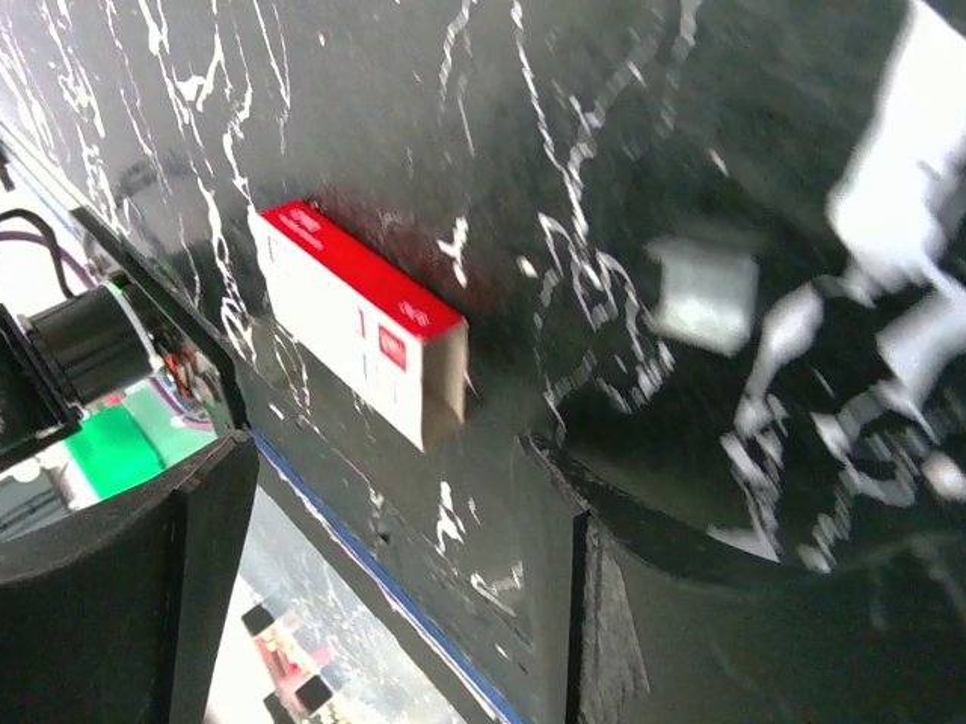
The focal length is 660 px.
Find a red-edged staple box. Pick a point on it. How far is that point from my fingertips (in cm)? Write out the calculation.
Where the fingertips would meet: at (378, 446), depth ≈ 14.9 cm
Red-edged staple box: at (373, 325), depth ≈ 15.5 cm
Ahead = object depth - fingertip depth = 15.5 - 14.9 = 0.6 cm
Right of the fingertips ≈ -0.2 cm
Down from the fingertips ≈ -2.8 cm
Distance = √(ahead² + right² + down²) = √(0.6² + (-0.2)² + (-2.8)²) = 2.9 cm
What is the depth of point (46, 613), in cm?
6.5
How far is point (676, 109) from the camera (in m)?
0.089
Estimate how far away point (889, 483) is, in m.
0.091
